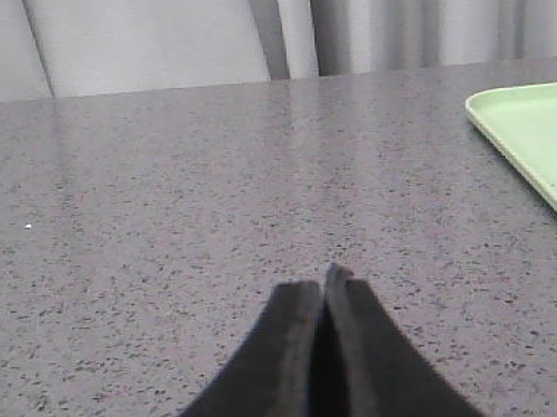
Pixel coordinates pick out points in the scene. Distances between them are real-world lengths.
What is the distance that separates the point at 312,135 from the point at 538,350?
271 mm

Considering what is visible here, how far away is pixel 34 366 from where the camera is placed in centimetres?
28.3

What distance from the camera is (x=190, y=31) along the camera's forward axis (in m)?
0.630

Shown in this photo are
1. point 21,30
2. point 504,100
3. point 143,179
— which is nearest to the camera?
point 143,179

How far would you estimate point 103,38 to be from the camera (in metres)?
0.635

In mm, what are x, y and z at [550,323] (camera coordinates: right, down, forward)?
(102, 43, 269)

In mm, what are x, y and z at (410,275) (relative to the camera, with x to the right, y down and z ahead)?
(57, 29, 312)

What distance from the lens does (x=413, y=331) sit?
27.5 cm

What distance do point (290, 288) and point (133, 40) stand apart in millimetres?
559

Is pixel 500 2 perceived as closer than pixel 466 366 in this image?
No

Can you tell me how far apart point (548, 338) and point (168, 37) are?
18.25 inches

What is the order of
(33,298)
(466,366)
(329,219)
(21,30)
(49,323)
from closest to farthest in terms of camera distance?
1. (466,366)
2. (49,323)
3. (33,298)
4. (329,219)
5. (21,30)

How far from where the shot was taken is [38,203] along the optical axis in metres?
0.433

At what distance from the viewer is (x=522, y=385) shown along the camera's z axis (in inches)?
9.49

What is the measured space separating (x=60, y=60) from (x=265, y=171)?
11.54 inches

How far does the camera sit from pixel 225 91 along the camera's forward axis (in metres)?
0.628

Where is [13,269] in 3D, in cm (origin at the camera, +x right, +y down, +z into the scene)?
(-12.7, 2.9, 35.9)

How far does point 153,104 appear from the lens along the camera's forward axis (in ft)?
1.999

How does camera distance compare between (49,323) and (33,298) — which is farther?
(33,298)

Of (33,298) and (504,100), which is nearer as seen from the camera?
(33,298)

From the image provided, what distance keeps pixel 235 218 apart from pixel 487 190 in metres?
0.136

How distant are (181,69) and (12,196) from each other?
0.240 metres

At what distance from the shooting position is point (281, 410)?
0.079 m
